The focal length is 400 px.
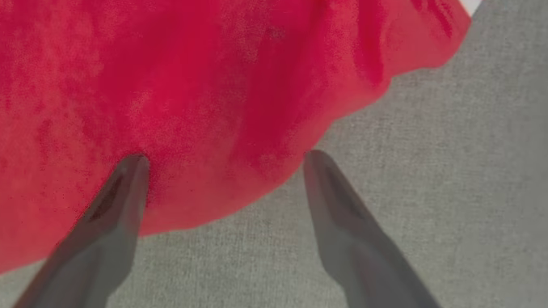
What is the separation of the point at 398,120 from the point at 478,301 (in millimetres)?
85

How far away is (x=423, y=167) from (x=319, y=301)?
0.067m

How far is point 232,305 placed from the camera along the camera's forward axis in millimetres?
159

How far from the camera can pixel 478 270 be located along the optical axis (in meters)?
0.171

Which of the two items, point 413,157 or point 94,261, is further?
point 413,157

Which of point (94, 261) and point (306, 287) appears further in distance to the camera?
point (306, 287)

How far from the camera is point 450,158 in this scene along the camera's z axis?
16.3cm

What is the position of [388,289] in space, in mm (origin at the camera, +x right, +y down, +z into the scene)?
(19, 22, 68)

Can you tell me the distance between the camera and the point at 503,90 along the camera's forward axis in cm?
16.3

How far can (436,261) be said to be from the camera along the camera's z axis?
168mm

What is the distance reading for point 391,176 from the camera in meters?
0.160

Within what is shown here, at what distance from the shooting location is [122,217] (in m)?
0.082

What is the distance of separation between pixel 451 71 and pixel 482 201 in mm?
55

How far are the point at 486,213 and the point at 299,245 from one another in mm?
78

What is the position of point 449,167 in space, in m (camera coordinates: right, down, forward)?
(0.070, 0.005, 0.163)

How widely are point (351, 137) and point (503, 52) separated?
0.070 metres

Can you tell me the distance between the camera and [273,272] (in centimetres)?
15.8

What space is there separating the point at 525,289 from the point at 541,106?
0.254ft

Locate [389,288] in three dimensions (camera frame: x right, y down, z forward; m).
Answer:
(0.019, 0.022, 0.068)

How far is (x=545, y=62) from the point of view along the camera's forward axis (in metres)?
0.164
